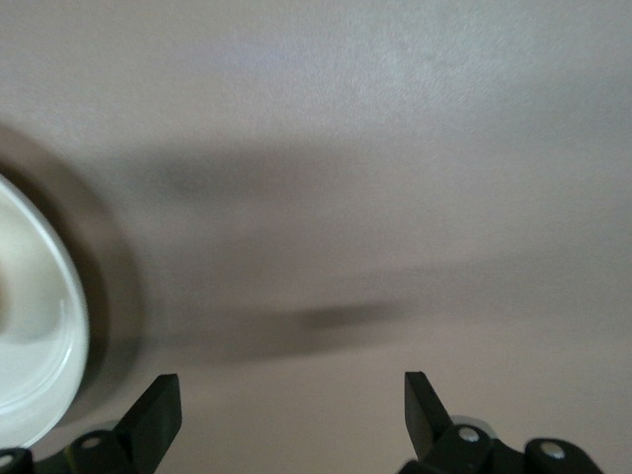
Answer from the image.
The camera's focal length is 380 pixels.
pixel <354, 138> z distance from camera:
7.4 inches
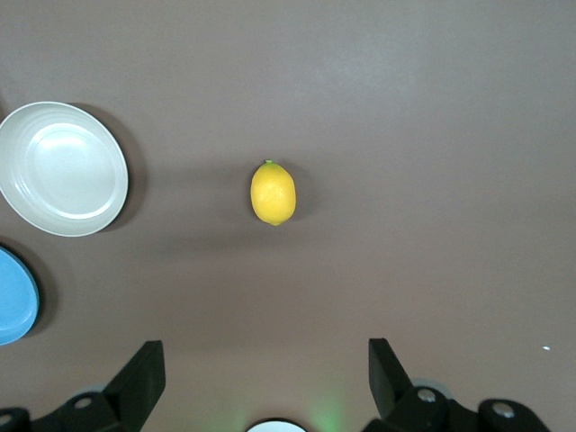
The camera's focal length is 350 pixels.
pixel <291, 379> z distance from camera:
24.8 inches
